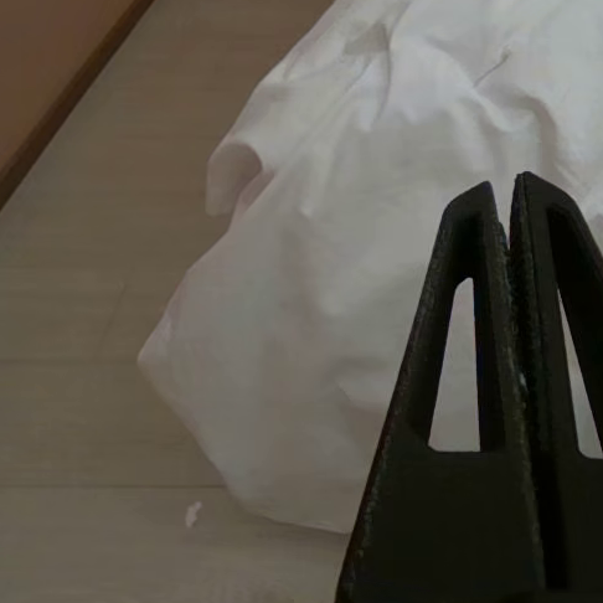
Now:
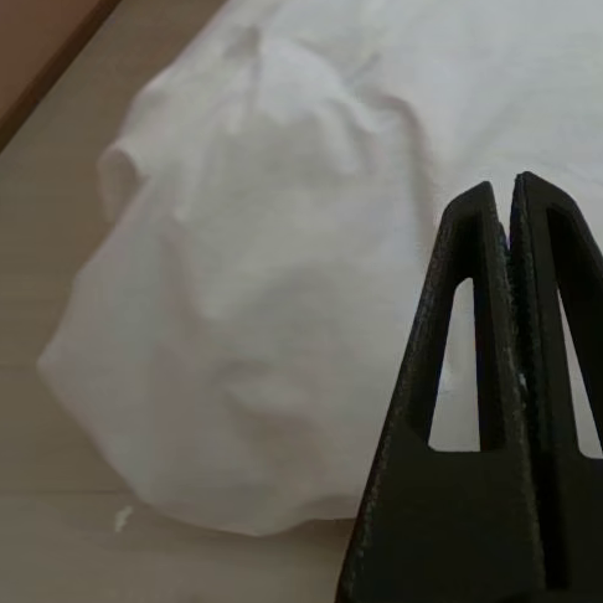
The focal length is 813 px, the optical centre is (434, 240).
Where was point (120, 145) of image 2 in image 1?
[240, 139]
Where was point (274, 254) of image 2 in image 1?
[400, 251]
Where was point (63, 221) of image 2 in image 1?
[114, 215]
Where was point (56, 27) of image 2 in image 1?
[97, 22]
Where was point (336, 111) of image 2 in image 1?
[469, 109]
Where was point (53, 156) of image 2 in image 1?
[100, 150]
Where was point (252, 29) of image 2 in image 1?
[378, 25]
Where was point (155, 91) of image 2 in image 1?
[274, 85]
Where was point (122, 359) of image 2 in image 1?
[231, 353]
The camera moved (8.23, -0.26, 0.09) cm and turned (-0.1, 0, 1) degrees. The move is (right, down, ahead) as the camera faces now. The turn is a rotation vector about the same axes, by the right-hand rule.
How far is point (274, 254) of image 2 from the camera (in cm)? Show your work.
Match in image 1: (400, 251)
Lens distortion: small
With the camera's turn undone = (400, 251) rotated by (0.1, 0, -1) degrees = (400, 250)
Shift in x = 400 - 274 = 126 px
Pixels from centre = 400 - 434 = -34 px
Depth = (focal length * move right - pixels from centre * move ahead) / shift = (813 * 8.23 - (-34) * 0.09) / 126 = (6690.99 - (-3.06)) / 126 = 6694.05 / 126 = 53.1 cm
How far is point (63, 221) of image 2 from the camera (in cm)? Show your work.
Match in image 1: (114, 215)
Lens distortion: small
With the camera's turn undone = (114, 215) rotated by (0.1, 0, -1) degrees = (114, 219)
Shift in x = 114 - 63 = 51 px
Pixels from centre = 114 - 434 = -320 px
Depth = (focal length * move right - pixels from centre * move ahead) / shift = (813 * 8.23 - (-320) * 0.09) / 51 = (6690.99 - (-28.8)) / 51 = 6719.79 / 51 = 131.8 cm
